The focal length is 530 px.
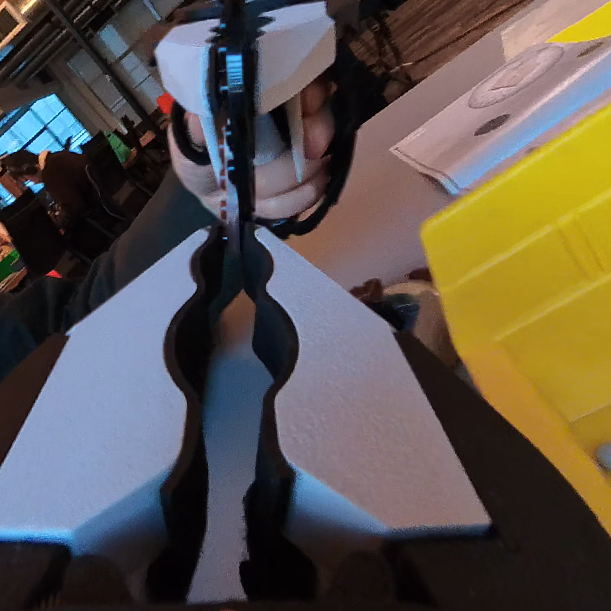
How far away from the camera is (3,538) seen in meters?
0.061

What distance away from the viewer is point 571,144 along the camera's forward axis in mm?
186

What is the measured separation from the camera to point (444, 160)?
471mm

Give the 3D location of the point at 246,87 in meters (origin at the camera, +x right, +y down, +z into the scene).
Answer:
(-0.017, -0.058, 0.135)

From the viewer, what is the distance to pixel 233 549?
283mm

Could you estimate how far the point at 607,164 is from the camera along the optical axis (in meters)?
0.189

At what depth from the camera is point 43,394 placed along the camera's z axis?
7.9cm

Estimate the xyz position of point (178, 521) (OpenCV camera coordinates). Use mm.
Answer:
(-18, 29, 73)

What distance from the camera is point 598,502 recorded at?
0.493 ft

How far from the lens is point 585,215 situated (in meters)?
0.195

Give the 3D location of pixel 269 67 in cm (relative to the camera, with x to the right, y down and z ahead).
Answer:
(-1.2, -6.9, 14.8)

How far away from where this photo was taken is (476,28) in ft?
11.195
